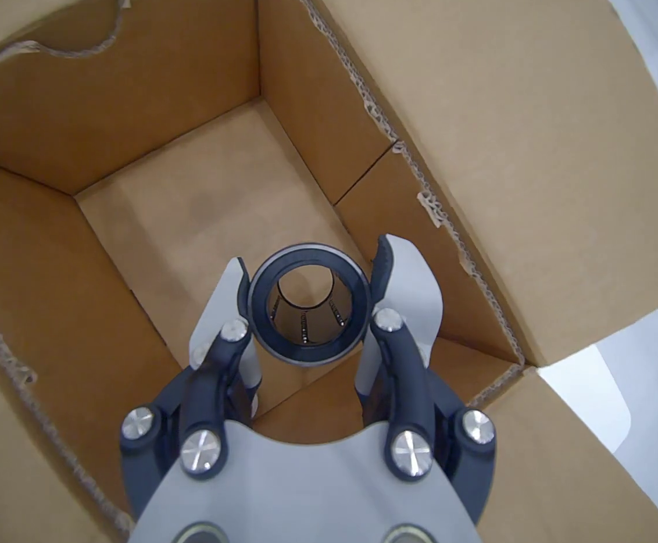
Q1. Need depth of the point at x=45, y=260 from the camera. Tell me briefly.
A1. Looks like 17.3 centimetres.

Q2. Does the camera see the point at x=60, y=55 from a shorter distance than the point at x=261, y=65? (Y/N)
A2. Y.

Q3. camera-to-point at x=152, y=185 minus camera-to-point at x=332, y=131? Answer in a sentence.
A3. The point at x=152, y=185 sits 5.8 centimetres further back.

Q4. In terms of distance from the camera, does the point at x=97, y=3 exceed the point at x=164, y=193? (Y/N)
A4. N.

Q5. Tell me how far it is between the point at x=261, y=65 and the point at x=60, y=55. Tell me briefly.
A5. Roughly 15.3 centimetres.

